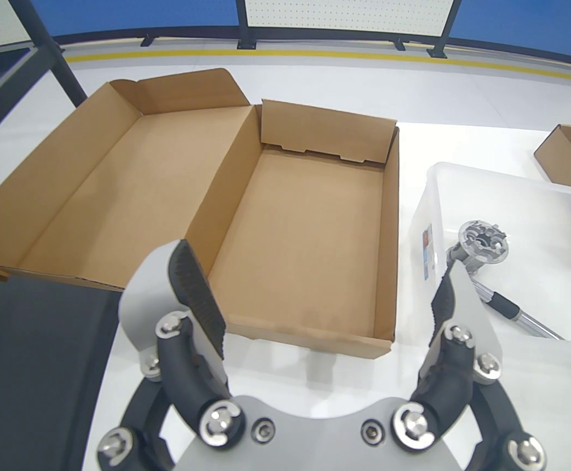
Straight-line distance, the silver hub @ (484, 241) to point (230, 108): 385 mm.
The distance separating point (45, 105) and point (33, 434) is roughly 1831 mm.
Of the silver hub @ (484, 241) and point (66, 9), the one nearer the lens is the silver hub @ (484, 241).
